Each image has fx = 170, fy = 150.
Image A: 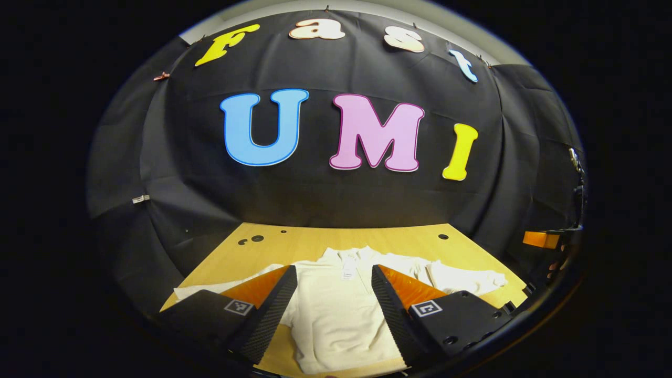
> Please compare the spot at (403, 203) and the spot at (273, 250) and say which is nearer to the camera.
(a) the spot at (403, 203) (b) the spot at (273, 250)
(b) the spot at (273, 250)
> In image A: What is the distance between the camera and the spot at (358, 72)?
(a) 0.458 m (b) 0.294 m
(a) 0.458 m
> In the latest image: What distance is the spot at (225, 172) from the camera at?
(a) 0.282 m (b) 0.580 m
(b) 0.580 m
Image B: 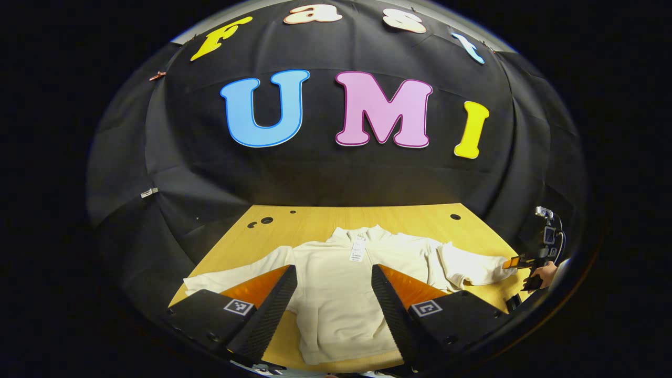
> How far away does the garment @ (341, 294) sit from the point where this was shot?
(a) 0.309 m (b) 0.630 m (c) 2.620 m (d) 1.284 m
(a) 0.309 m
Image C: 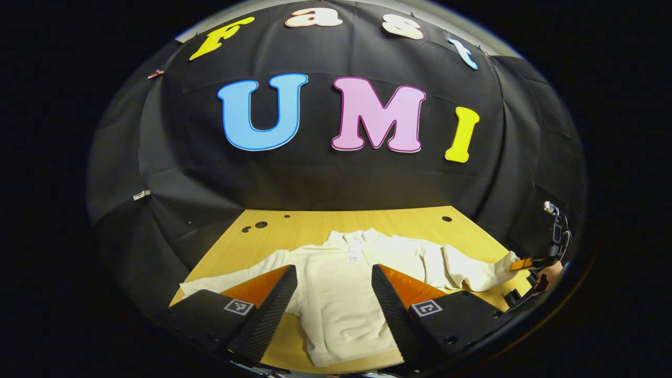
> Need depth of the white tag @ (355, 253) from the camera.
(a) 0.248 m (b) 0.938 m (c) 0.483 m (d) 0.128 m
(c) 0.483 m
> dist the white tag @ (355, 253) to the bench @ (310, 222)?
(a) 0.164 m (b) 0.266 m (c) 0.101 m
(b) 0.266 m
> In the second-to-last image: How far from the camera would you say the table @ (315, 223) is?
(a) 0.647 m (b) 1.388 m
(a) 0.647 m
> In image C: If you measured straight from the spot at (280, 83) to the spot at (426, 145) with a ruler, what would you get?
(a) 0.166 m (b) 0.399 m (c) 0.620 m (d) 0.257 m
(c) 0.620 m
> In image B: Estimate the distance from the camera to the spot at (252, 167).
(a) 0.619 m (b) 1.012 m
(a) 0.619 m
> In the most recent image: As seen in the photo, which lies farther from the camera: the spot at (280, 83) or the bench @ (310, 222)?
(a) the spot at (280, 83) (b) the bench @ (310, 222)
(b) the bench @ (310, 222)
